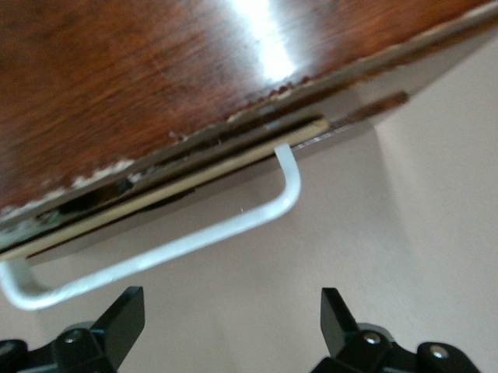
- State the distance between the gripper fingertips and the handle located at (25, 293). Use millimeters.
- 109 millimeters.
